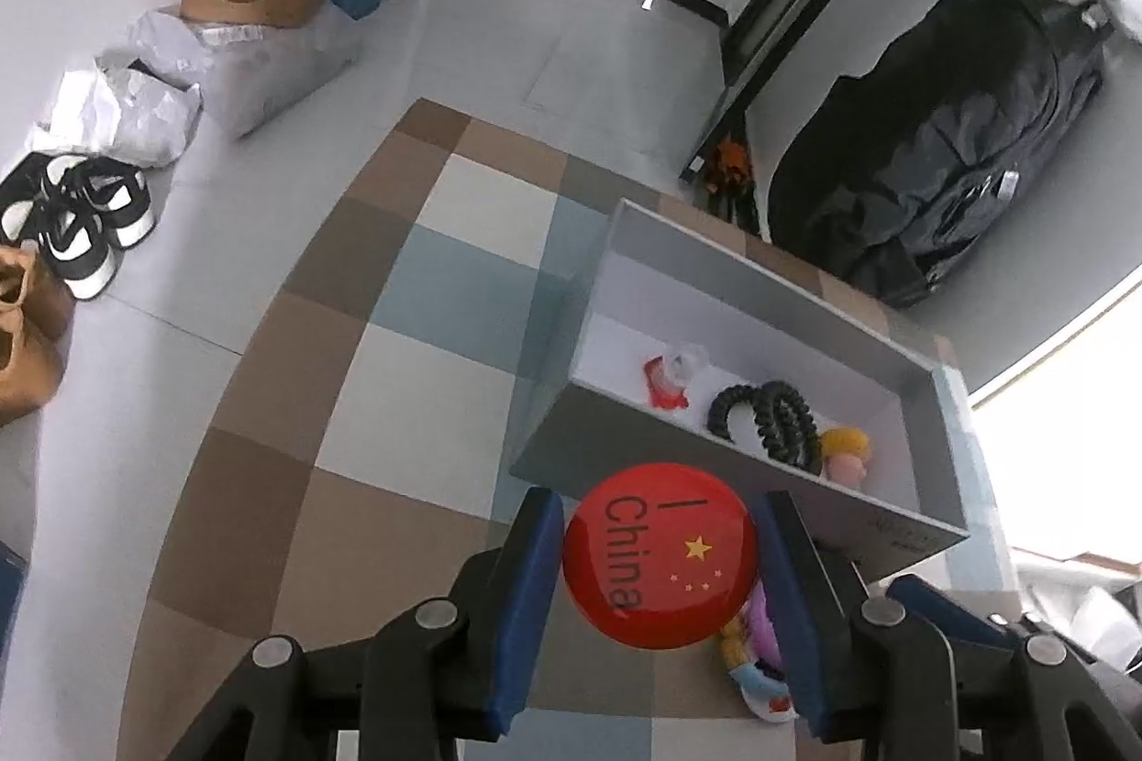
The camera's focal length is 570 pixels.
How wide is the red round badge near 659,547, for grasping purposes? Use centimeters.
Around 3.7 centimeters.
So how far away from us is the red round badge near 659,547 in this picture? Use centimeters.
Around 10.4 centimeters.
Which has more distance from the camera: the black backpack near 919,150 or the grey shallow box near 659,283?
The black backpack.
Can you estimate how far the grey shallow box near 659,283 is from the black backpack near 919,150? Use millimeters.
Around 390 millimeters.
